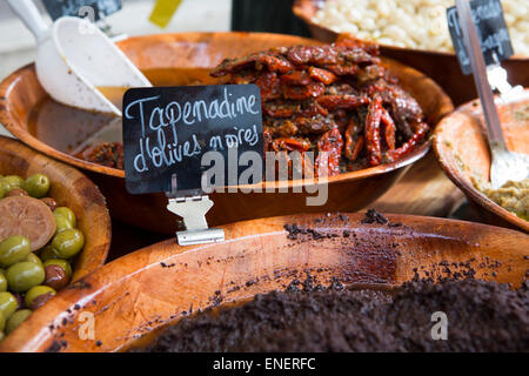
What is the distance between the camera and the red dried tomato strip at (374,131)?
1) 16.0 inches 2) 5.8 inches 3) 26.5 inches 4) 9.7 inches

3) 26.5 inches

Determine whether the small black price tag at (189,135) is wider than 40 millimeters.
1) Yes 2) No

1) Yes

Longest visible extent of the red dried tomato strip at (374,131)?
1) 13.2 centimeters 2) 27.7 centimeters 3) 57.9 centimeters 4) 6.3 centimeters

4) 6.3 centimeters

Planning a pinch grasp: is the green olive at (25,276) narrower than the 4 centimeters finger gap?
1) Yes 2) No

1) Yes

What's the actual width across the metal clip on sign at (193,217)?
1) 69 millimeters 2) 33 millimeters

2) 33 millimeters

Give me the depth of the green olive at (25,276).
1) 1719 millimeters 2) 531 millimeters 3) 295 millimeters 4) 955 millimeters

2) 531 millimeters

